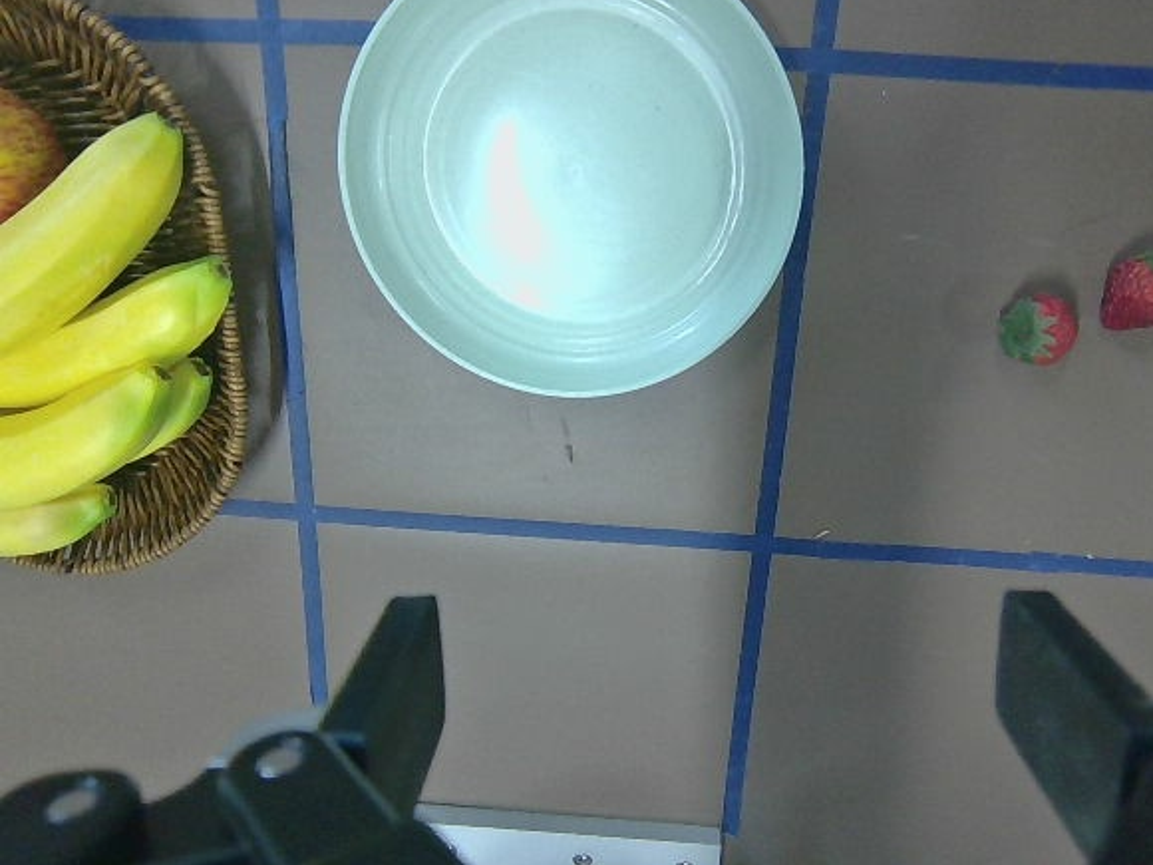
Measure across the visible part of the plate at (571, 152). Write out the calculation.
Real span ≈ 19.5 cm
Edges: (338, 159), (802, 159)
Span in the image = 802 − 338 = 464 px
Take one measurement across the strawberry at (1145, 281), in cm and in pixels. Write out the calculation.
Real span ≈ 3.2 cm
Edges: (1145, 253), (1145, 327)
Span in the image = 327 − 253 = 74 px
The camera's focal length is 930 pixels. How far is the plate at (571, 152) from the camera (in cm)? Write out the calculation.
Depth = focal length × real span ÷ span in the image = 930 × 19.5 ÷ 464 = 39.1 cm
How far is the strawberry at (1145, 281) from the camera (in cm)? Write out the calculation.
Depth = focal length × real span ÷ span in the image = 930 × 3.2 ÷ 74 = 40.2 cm
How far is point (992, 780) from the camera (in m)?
0.53
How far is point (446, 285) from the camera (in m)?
0.42
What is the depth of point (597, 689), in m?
0.51
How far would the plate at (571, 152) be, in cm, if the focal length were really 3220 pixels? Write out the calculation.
Depth = focal length × real span ÷ span in the image = 3220 × 19.5 ÷ 464 = 135.3 cm
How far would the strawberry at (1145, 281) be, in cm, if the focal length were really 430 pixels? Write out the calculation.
Depth = focal length × real span ÷ span in the image = 430 × 3.2 ÷ 74 = 18.6 cm
